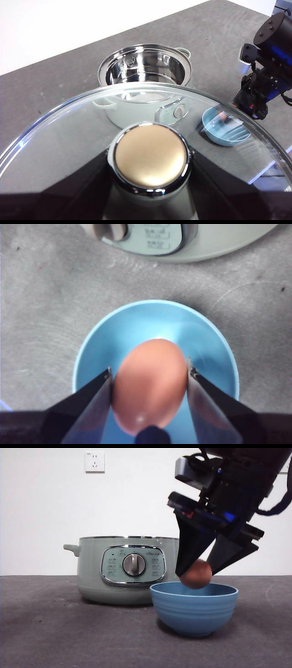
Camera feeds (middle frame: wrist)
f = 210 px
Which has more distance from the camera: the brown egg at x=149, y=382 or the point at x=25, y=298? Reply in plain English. Comparing the brown egg at x=149, y=382 and the point at x=25, y=298, the more distant object is the point at x=25, y=298.
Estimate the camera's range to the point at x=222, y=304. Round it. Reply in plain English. Along the camera's viewing axis, the point at x=222, y=304 is 21cm out.
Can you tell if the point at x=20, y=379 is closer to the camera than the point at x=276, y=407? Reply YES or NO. NO
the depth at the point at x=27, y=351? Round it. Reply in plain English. The distance from the camera to the point at x=27, y=351 is 23cm.
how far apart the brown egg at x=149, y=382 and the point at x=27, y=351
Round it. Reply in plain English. Between the brown egg at x=149, y=382 and the point at x=27, y=351, the distance is 18cm.
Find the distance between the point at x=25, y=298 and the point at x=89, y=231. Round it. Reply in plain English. The direct distance between the point at x=25, y=298 and the point at x=89, y=231 works out to 14cm.
